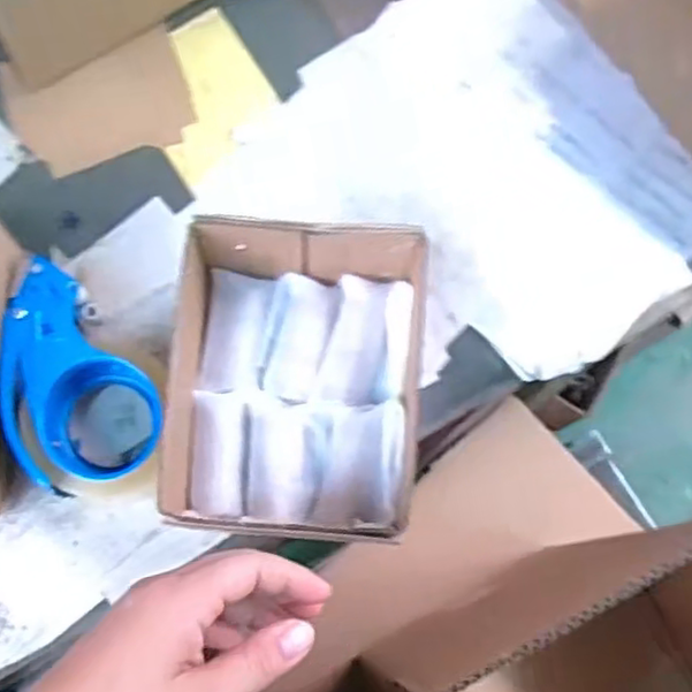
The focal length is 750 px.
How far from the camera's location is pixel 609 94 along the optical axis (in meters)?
0.626

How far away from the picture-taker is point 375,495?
18.51 inches

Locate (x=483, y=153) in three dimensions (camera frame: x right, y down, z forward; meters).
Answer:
(0.095, -0.130, 0.597)

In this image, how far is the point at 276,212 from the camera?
0.565 meters

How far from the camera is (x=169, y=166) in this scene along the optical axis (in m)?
0.584

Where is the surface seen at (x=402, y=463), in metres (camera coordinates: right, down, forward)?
(0.033, 0.075, 0.459)

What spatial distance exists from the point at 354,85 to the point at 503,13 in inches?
5.00

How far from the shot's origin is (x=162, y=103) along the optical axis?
596 mm

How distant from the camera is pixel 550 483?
750 millimetres

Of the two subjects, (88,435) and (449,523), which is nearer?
(88,435)

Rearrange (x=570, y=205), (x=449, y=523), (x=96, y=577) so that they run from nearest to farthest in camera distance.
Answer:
(x=96, y=577)
(x=570, y=205)
(x=449, y=523)

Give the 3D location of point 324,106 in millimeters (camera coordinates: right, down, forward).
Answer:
(-21, -166, 596)

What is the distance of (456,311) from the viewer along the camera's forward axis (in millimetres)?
556

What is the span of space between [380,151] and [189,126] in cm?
14.3

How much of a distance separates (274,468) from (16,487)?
7.25 inches

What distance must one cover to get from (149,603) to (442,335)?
32.4 centimetres

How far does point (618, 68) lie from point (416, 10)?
0.155 meters

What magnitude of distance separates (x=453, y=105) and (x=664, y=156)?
0.514ft

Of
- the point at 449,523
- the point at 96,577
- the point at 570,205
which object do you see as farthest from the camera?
the point at 449,523

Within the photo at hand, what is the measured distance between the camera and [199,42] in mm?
608

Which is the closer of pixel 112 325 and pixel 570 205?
pixel 112 325

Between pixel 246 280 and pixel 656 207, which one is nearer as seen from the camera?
pixel 246 280

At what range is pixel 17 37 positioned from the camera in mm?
542
